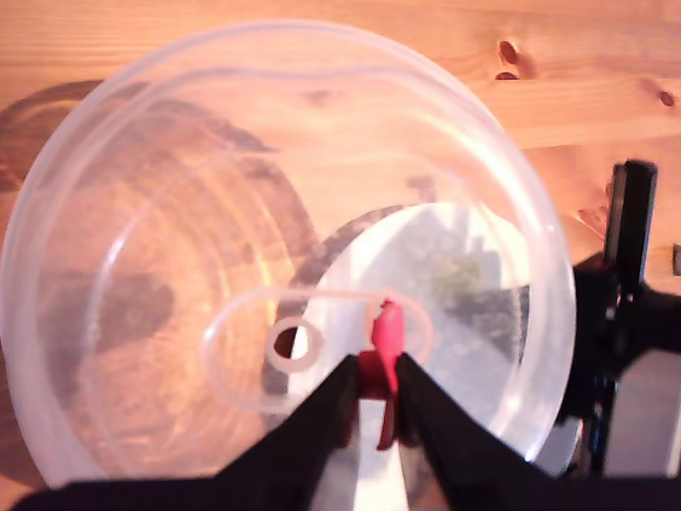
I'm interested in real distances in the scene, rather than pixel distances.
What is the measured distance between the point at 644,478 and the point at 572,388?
0.721 ft

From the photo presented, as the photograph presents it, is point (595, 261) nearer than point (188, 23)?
Yes

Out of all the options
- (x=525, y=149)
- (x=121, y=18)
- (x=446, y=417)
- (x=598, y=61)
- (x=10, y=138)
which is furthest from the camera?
(x=598, y=61)

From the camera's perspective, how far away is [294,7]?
301 millimetres

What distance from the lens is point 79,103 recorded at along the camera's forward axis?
0.830 ft

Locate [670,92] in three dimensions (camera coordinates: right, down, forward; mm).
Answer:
(268, -133, 436)

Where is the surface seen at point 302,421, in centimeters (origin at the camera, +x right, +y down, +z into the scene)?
(-0.7, 3.0, 9.8)

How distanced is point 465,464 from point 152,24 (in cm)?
25.9

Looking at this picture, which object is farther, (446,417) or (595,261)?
(595,261)

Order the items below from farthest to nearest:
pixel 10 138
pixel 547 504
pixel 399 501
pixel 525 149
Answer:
1. pixel 525 149
2. pixel 10 138
3. pixel 399 501
4. pixel 547 504

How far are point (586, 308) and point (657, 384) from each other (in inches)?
3.02

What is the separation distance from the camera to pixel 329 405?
0.104 m

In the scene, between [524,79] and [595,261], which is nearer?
[595,261]

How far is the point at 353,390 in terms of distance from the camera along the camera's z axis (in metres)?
0.114

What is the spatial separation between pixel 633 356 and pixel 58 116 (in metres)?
0.274

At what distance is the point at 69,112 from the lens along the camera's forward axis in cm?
25.2

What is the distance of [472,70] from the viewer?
35.1 centimetres

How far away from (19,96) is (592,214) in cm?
35.3

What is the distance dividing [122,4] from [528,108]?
10.01 inches

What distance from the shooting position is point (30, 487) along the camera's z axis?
0.234m

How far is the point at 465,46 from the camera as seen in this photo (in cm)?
35.0

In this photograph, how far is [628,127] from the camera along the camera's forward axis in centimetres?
41.1

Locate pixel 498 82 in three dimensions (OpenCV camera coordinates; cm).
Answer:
(10.5, -11.5, 35.9)
